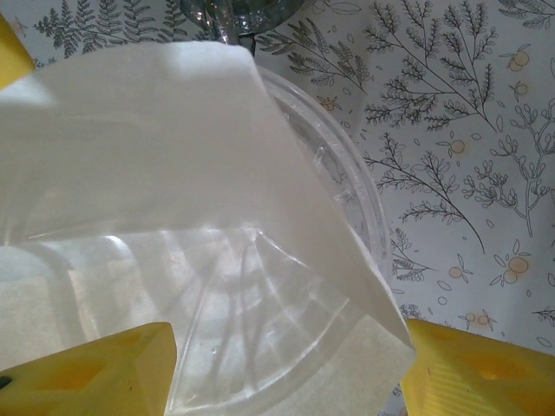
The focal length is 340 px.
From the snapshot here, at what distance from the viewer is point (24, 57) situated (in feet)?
0.356

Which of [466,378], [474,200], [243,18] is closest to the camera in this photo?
[466,378]

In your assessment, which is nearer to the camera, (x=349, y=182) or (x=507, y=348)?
(x=507, y=348)

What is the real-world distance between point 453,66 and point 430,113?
35 mm

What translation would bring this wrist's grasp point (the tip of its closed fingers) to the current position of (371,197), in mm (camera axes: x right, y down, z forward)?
(65, -43, 151)

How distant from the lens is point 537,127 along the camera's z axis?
0.746ft

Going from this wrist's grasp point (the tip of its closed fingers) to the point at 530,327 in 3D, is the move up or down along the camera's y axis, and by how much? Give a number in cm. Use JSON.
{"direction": "down", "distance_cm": 5.0}

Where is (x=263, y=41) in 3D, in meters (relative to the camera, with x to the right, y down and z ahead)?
(-0.012, -0.121, 0.245)

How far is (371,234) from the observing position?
9.70 inches

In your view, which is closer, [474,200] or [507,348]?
[507,348]

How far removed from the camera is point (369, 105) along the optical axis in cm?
24.0

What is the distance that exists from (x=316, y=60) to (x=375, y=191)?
104 millimetres

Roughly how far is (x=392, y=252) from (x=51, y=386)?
8.72 inches

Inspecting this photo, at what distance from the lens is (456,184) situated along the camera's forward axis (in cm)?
23.7

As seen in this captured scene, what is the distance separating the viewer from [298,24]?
241mm

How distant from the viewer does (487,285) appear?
240mm

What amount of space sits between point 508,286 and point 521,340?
0.041 meters

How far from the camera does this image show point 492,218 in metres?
0.236

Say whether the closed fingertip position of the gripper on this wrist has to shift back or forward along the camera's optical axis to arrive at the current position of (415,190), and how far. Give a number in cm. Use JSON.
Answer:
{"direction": "forward", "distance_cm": 14.8}

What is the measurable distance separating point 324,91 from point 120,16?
168 millimetres

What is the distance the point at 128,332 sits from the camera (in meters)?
0.083

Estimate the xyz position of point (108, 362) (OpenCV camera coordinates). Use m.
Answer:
(-0.035, 0.032, 0.069)

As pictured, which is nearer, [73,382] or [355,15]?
[73,382]

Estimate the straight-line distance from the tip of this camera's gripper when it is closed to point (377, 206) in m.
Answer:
0.170

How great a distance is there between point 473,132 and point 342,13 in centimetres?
12.4

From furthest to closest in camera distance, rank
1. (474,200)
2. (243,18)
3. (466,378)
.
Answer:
1. (474,200)
2. (243,18)
3. (466,378)

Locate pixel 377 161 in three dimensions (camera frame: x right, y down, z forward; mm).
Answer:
(70, -33, 243)
